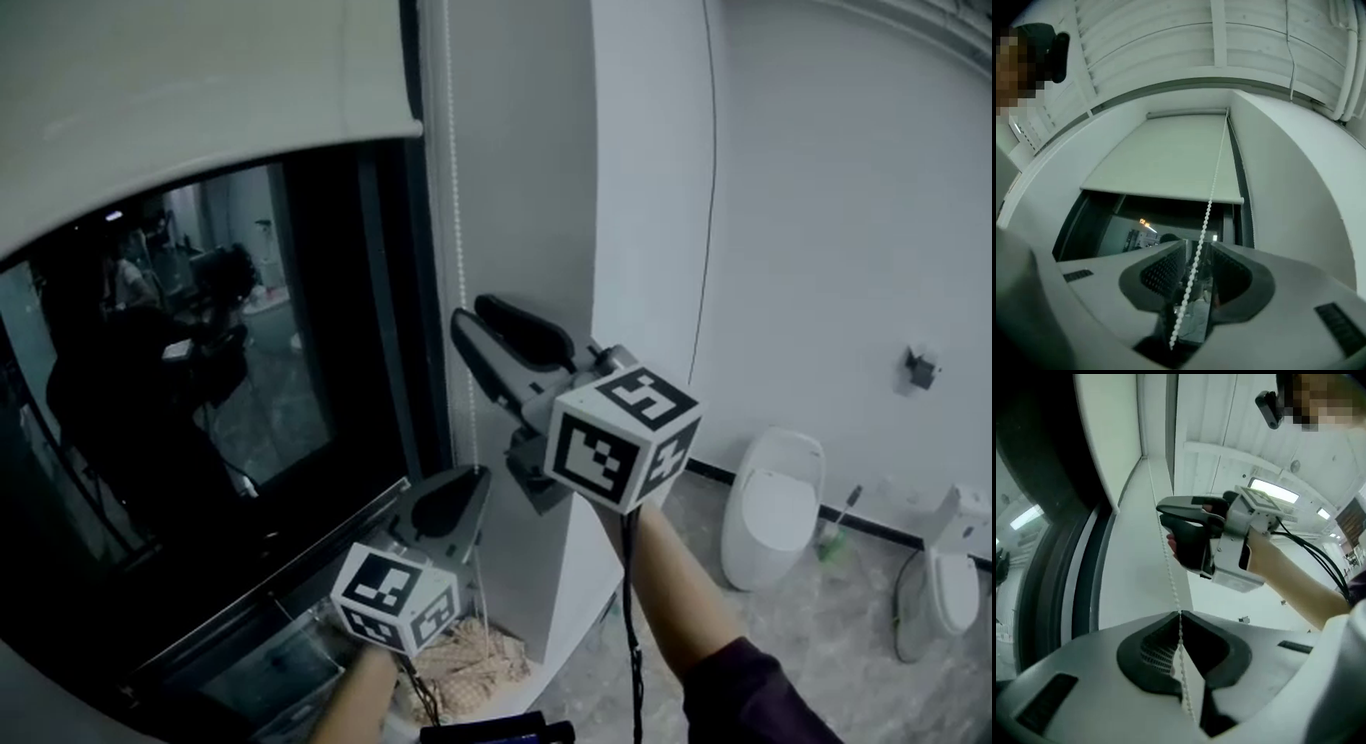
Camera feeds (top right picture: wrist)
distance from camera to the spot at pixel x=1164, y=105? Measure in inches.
35.8
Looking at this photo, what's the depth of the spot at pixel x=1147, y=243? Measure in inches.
13.0
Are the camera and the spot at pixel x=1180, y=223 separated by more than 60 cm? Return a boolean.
false
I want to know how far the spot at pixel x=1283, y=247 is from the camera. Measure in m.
0.115
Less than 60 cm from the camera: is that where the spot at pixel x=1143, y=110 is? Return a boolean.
false
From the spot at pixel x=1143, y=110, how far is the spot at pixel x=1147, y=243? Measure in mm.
1091
